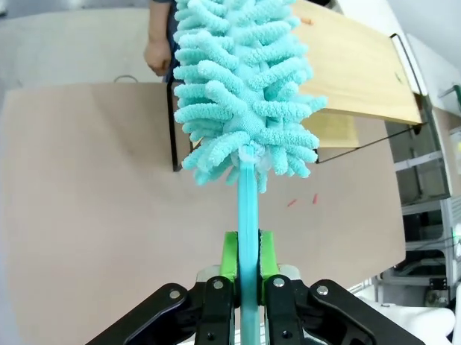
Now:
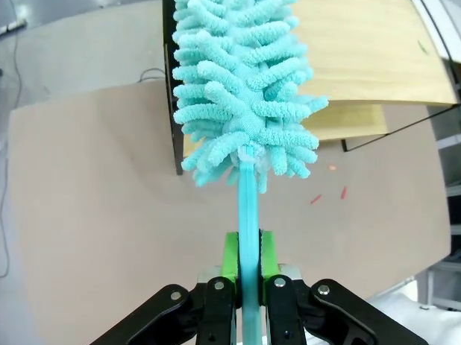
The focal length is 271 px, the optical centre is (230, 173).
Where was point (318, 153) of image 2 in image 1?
hidden
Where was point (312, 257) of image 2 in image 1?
[288, 254]
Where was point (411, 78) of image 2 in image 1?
[389, 100]
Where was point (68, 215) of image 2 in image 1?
[60, 204]
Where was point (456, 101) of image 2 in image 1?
[421, 121]
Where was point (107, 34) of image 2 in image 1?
[87, 35]
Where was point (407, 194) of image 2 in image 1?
[368, 204]
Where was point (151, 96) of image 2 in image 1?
[151, 96]
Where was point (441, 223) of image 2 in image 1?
[398, 231]
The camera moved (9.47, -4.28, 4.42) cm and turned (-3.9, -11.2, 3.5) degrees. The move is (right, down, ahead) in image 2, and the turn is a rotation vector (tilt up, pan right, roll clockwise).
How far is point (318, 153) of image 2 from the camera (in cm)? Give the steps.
In image 1: hidden, so can't triangulate
Depth by eye ≈ 60.6 cm
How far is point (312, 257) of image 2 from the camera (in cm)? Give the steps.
In image 1: (288, 254)
Lens distortion: too large to triangulate
Depth by eye ≈ 57.0 cm
